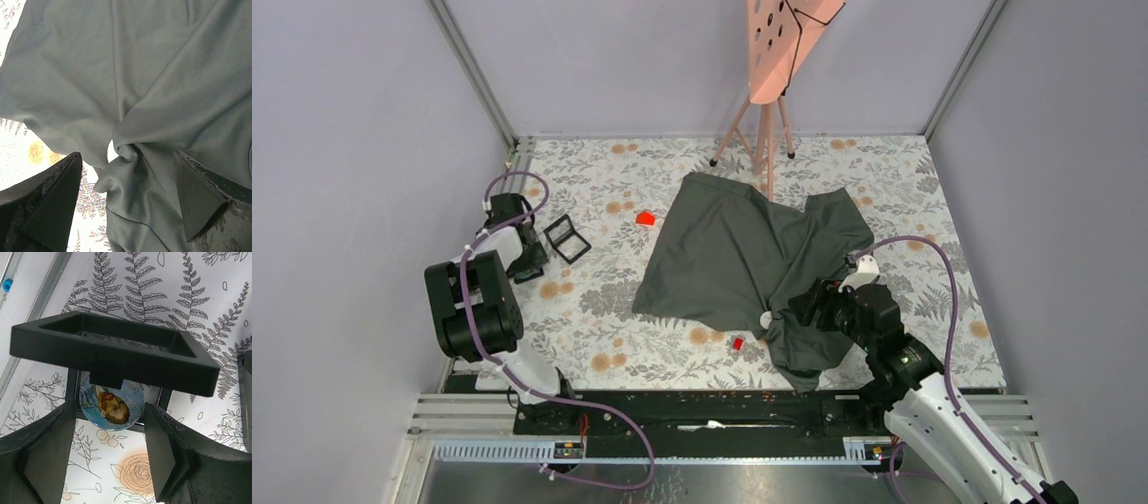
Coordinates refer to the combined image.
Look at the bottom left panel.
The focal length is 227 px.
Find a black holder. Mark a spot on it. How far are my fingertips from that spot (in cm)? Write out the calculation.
Where the fingertips would meet: pixel (108, 409), depth ≈ 14.9 cm
Black holder: pixel (108, 354), depth ≈ 7.0 cm
Forward = object depth − fingertip depth = 7.0 − 14.9 = -7.9 cm
Right of the fingertips ≈ 0.1 cm
Down from the fingertips ≈ -2.7 cm
Straight-line distance = √(forward² + right² + down²) = √((-7.9)² + 0.1² + (-2.7)²) = 8.3 cm
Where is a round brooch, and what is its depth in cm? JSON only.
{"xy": [111, 403], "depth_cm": 14.6}
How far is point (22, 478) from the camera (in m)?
0.067
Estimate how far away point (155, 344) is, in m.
0.133
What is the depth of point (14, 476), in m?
0.062
